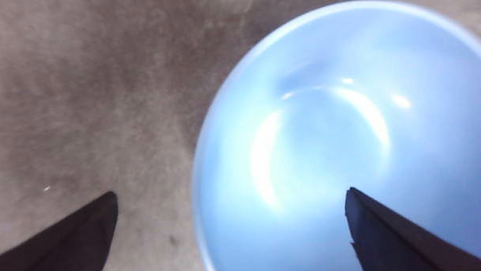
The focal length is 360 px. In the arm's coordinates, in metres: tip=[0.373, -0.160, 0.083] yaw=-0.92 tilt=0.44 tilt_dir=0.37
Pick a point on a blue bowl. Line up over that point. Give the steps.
Blue bowl: pixel (358, 96)
Spot straight below the gripper: (227, 189)
Gap right in the image ≈ 0.067 m
Gap up in the image ≈ 0.041 m
Image right, in the arm's axes = (cos(yaw), sin(yaw)) = (cos(-0.92), sin(-0.92)) = (0.606, -0.796)
Image up, in the arm's axes = (-sin(yaw), cos(yaw)) = (0.796, 0.606)
Move = gap right · image right + gap up · image up = 0.067 · (0.606, -0.796) + 0.041 · (0.796, 0.606) = (0.073, -0.028) m
Target = tip + move = (0.373, -0.160) + (0.073, -0.028) = (0.446, -0.188) m
Length of the move = √(0.073² + (-0.028)²) = 0.078 m
Lined up before the move (within 0.02 m)? 0.078 ≥ 0.02, so no
